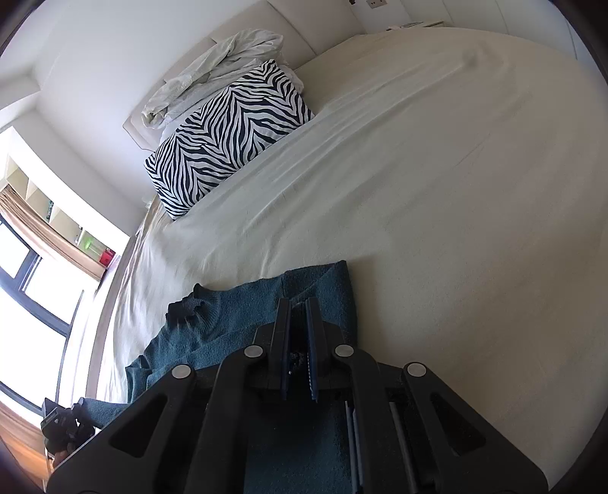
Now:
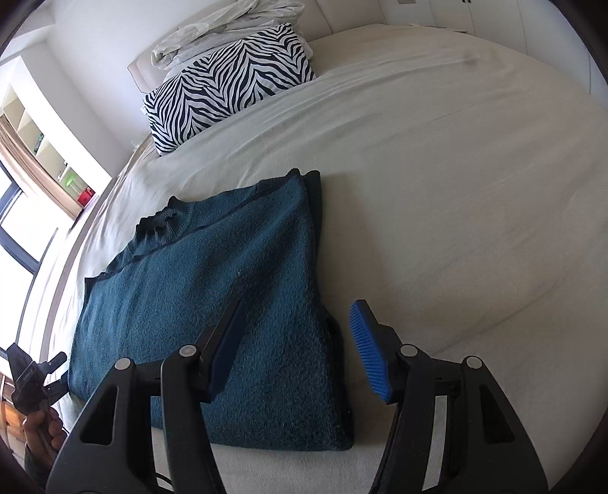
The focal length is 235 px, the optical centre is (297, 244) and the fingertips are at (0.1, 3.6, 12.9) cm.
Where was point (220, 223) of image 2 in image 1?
[253, 323]
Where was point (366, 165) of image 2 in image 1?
[394, 243]
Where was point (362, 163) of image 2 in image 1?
[389, 240]
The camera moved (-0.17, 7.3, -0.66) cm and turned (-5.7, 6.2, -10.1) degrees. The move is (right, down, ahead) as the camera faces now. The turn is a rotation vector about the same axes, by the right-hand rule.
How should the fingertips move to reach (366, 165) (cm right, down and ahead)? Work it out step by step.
In image 1: (394, 243)
Lens distortion: too large to triangulate
Estimated depth ≈ 22.0 cm
Right of the camera ≈ 7.0 cm
Down from the camera ≈ -7.9 cm
Offset = (right, down, depth) - fingertips = (7.0, -7.9, 22.0) - (0.1, 3.6, 12.9) = (6.9, -11.5, 9.1) cm
Between the fingers? no
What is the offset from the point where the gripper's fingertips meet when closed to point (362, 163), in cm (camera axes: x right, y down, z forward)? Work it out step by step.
In image 1: (389, 240)
Lens distortion: too large to triangulate
Estimated depth ≈ 22.4 cm
Right of the camera ≈ 6.7 cm
Down from the camera ≈ -8.2 cm
Offset = (right, down, depth) - fingertips = (6.7, -8.2, 22.4) - (0.1, 3.6, 12.9) = (6.6, -11.8, 9.5) cm
Between the fingers? no
